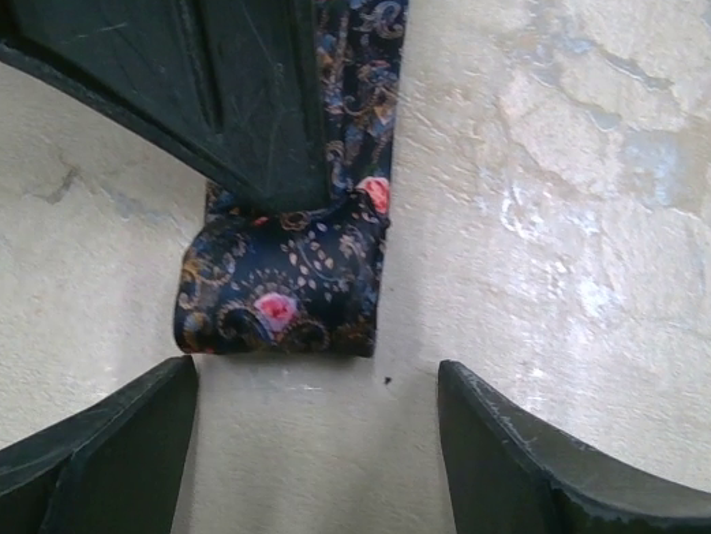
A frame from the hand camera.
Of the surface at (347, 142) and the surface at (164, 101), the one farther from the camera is the surface at (347, 142).
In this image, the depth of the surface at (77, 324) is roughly 15.8 cm.
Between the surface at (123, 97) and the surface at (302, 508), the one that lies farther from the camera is the surface at (302, 508).
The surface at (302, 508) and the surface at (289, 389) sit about 3.0 cm from each other.
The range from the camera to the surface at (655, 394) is 16.0 cm.
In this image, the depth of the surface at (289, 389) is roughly 15.6 cm.
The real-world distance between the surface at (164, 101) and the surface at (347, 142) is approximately 5.8 cm.
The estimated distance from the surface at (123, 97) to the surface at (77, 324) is 7.0 cm.
